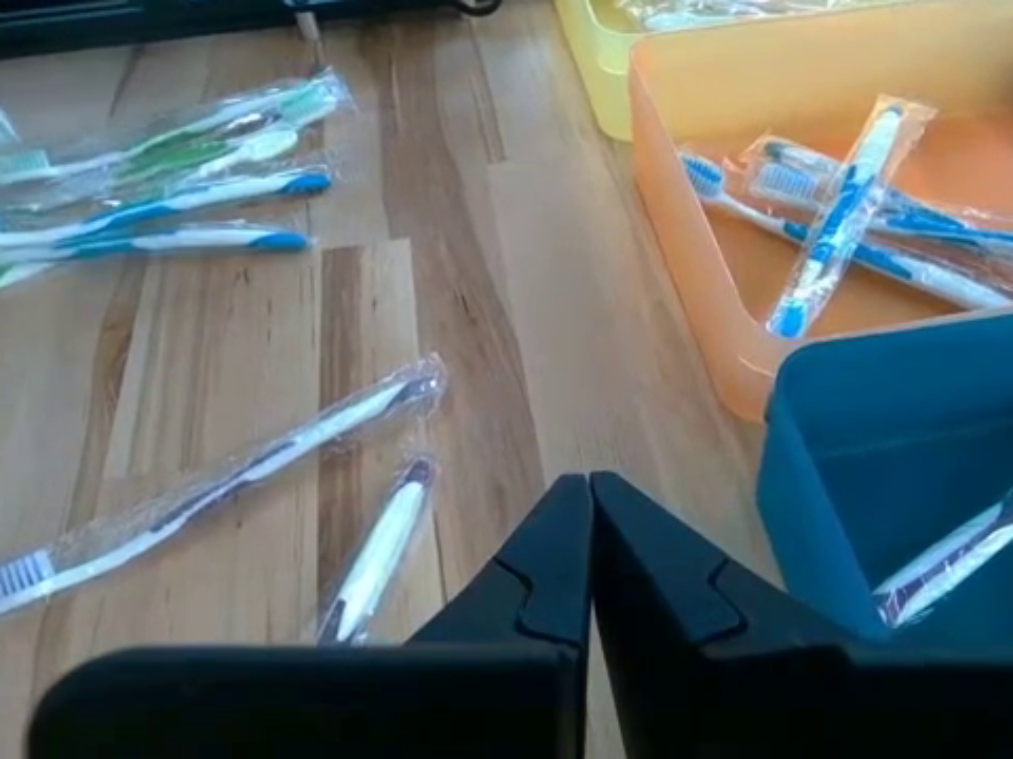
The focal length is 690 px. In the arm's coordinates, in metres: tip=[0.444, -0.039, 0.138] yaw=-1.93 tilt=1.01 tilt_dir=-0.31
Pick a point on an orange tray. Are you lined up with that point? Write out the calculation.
Orange tray: at (784, 76)
Going straight down, the gripper lands at: (596, 698)
Gap right in the image ≈ 0.108 m
Gap up in the image ≈ 0.280 m
Image right, in the arm's axes = (cos(yaw), sin(yaw)) = (cos(-1.93), sin(-1.93)) = (-0.352, -0.936)
Image up, in the arm's axes = (-sin(yaw), cos(yaw)) = (0.936, -0.352)
Move = gap right × image right + gap up × image up = 0.108 × (-0.352, -0.936) + 0.280 × (0.936, -0.352) = (0.224, -0.200) m
Target = tip + move = (0.444, -0.039) + (0.224, -0.200) = (0.668, -0.239) m
Distance to move = √(0.224² + (-0.200)²) = 0.300 m
Lined up (within 0.02 m)? 0.300 ≥ 0.02, so no
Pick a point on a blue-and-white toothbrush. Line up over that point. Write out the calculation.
Blue-and-white toothbrush: at (910, 270)
Going straight down, the gripper lands at: (596, 698)
Gap right in the image ≈ 0.148 m
Gap up in the image ≈ 0.172 m
Image right, in the arm's axes = (cos(yaw), sin(yaw)) = (cos(-1.93), sin(-1.93)) = (-0.352, -0.936)
Image up, in the arm's axes = (-sin(yaw), cos(yaw)) = (0.936, -0.352)
Move = gap right × image right + gap up × image up = 0.148 × (-0.352, -0.936) + 0.172 × (0.936, -0.352) = (0.109, -0.199) m
Target = tip + move = (0.444, -0.039) + (0.109, -0.199) = (0.553, -0.238) m
Distance to move = √(0.109² + (-0.199)²) = 0.227 m
Already lined up (within 0.02 m)? 0.227 ≥ 0.02, so no
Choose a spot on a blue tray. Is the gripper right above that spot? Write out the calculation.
Blue tray: at (921, 414)
Going straight down, the gripper lands at: (596, 698)
Gap right in the image ≈ 0.126 m
Gap up in the image ≈ 0.094 m
Image right, in the arm's axes = (cos(yaw), sin(yaw)) = (cos(-1.93), sin(-1.93)) = (-0.352, -0.936)
Image up, in the arm's axes = (-sin(yaw), cos(yaw)) = (0.936, -0.352)
Move = gap right × image right + gap up × image up = 0.126 × (-0.352, -0.936) + 0.094 × (0.936, -0.352) = (0.044, -0.151) m
Target = tip + move = (0.444, -0.039) + (0.044, -0.151) = (0.488, -0.190) m
Distance to move = √(0.044² + (-0.151)²) = 0.157 m
Lined up (within 0.02 m)? 0.157 ≥ 0.02, so no
